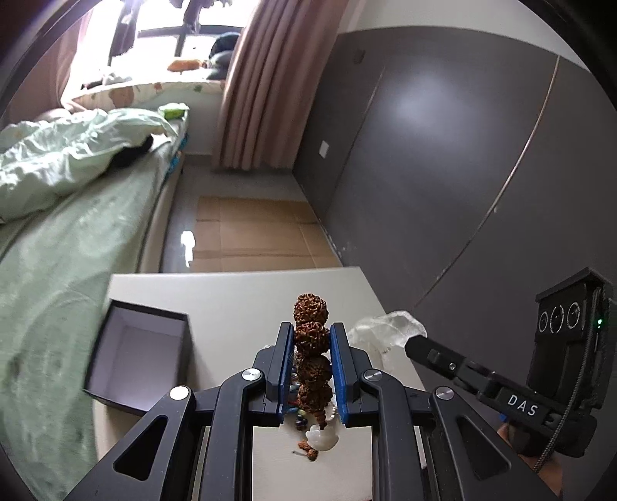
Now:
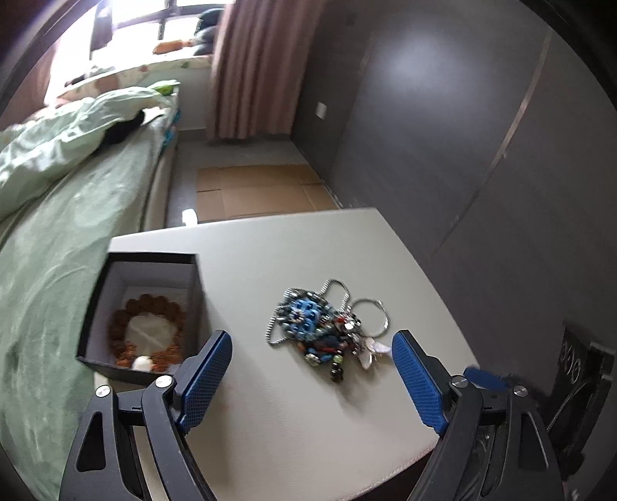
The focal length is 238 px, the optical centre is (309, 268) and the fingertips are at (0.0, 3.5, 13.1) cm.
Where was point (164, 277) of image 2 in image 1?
[159, 326]
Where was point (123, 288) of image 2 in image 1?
[122, 329]
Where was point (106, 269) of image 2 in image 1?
[108, 314]
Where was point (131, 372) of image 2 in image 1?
[128, 407]
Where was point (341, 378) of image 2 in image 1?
[305, 427]
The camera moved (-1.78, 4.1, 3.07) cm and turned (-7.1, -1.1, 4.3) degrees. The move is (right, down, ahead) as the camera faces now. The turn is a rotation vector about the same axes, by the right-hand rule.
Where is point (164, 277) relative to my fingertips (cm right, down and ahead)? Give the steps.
In image 1: (159, 326)
Lens distortion: too large to triangulate
Depth by eye: about 20.7 cm
Right of the camera: about -14.6 cm
Down from the camera: about 0.9 cm
From the fingertips = (right, down, depth) - fingertips = (-14.6, 0.9, 20.7) - (0.0, 3.5, 13.1) = (-14.6, -2.6, 7.6) cm
Would the fingertips close on that exact spot? no
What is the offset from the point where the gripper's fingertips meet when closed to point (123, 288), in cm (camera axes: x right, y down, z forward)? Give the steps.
In image 1: (122, 329)
Lens distortion: too large to triangulate
Depth by eye: about 19.9 cm
Right of the camera: about -20.2 cm
Down from the camera: about 2.2 cm
From the fingertips = (right, down, depth) - fingertips = (-20.2, 2.2, 19.9) - (0.0, 3.5, 13.1) = (-20.2, -1.3, 6.8) cm
Would the fingertips close on that exact spot? no
